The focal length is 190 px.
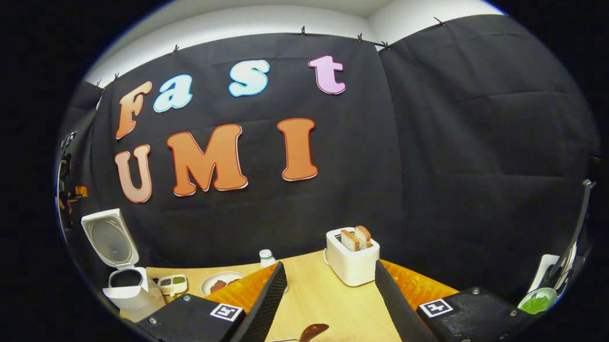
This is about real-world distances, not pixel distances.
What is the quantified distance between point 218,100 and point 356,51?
2.755ft

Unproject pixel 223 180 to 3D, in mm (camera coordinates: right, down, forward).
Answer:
(-344, 41, 732)

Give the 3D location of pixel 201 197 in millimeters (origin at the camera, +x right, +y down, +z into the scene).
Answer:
(-457, 125, 718)

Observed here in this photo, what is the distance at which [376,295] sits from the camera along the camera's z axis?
395mm

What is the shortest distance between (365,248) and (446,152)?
591 mm

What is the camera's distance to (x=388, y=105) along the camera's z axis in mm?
899

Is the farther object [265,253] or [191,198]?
[191,198]

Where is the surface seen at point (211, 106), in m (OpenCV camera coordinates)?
(-0.417, -0.327, 0.703)

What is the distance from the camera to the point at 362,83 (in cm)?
86.8

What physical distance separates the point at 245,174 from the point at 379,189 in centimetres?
64.8

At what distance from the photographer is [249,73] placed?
73.5 centimetres

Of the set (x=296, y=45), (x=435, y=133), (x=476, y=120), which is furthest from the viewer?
(x=296, y=45)

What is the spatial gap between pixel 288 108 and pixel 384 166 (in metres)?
0.575

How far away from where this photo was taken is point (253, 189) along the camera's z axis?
761mm

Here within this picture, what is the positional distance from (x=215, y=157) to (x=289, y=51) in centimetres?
69.9

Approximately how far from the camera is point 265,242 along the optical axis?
0.780 meters

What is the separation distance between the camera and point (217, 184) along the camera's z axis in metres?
0.727

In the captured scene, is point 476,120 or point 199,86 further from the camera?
point 199,86

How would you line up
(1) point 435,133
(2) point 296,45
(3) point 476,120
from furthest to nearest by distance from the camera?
(2) point 296,45, (1) point 435,133, (3) point 476,120

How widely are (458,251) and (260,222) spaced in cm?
90.9

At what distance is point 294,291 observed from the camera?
0.494 m

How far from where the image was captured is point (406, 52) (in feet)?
2.406

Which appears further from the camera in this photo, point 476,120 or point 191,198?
point 191,198
